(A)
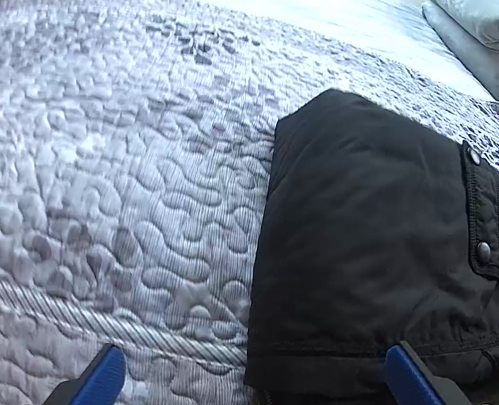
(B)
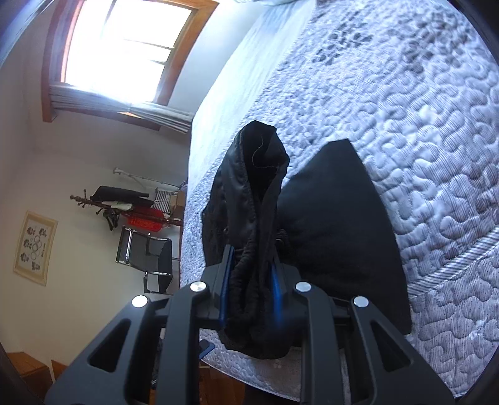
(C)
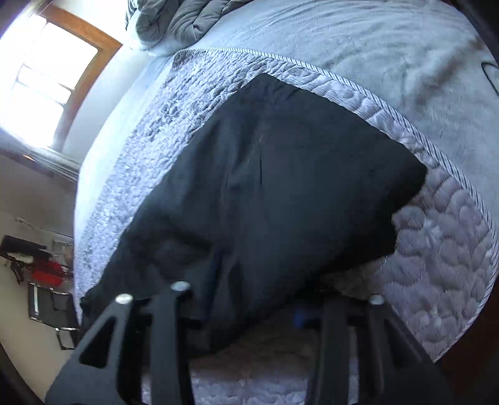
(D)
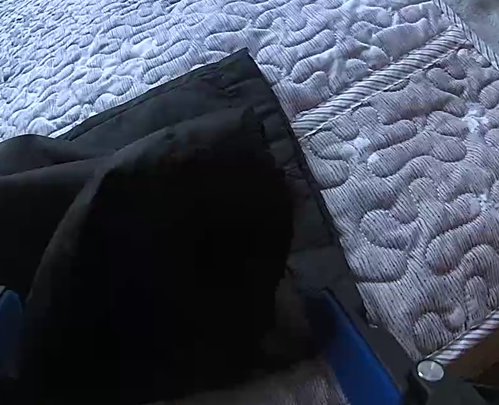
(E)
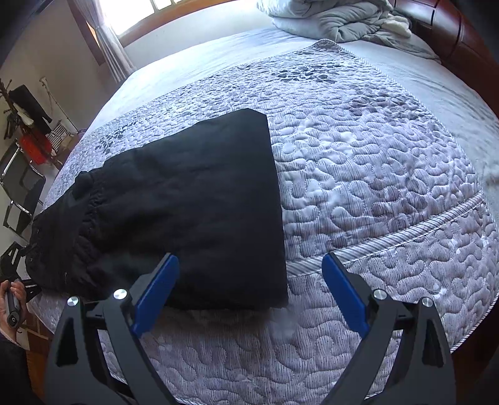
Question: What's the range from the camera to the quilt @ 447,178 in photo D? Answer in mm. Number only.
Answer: 201

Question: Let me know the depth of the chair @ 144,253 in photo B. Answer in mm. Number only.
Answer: 1769

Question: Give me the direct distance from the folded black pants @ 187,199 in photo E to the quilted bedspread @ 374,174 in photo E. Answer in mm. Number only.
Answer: 206

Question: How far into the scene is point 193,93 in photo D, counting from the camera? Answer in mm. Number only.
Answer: 253

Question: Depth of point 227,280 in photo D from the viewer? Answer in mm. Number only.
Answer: 177

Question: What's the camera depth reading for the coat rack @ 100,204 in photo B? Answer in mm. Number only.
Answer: 1762

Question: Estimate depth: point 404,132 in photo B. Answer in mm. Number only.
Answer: 149

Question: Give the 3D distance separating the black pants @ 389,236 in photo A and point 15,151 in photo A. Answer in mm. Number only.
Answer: 302

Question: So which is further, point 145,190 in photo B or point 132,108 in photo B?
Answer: point 145,190 in photo B

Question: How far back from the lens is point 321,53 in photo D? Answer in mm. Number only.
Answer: 258

